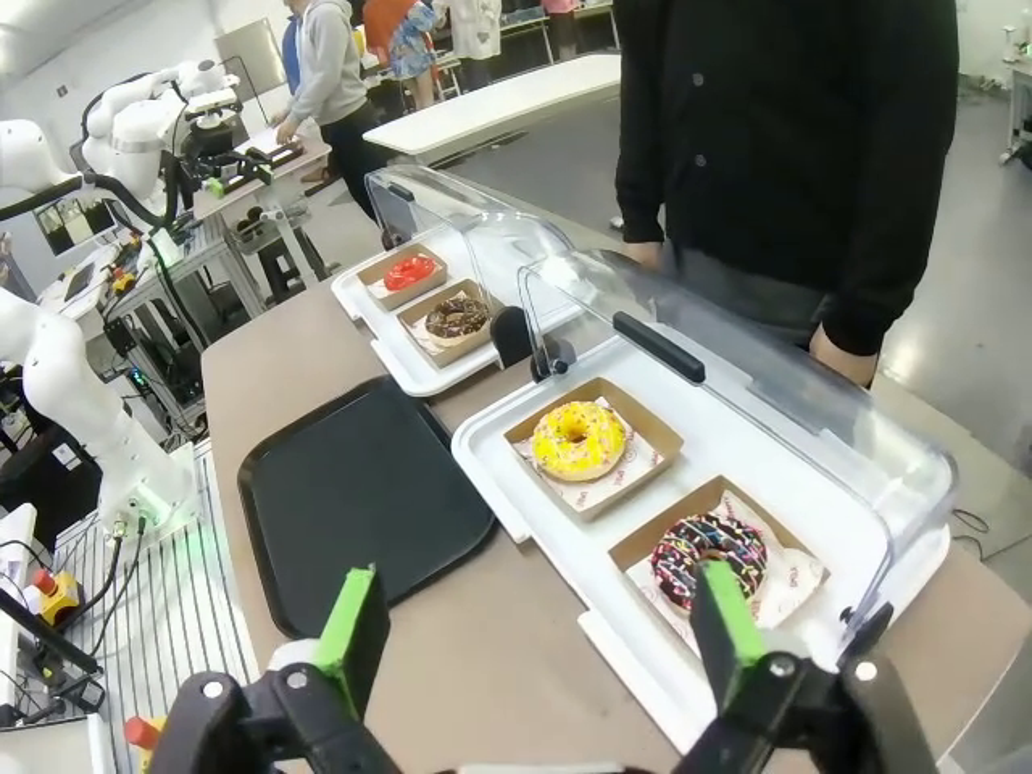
Prompt: Does dragging the tray @ (x=729, y=447) rightward take it away from the middle of the image?
1. no 2. yes
Response: 2

Prompt: Which side of the tray @ (x=729, y=447) do I nudge, right or left, so it ends up farther from the middle of the image?
1. left 2. right
Response: 1

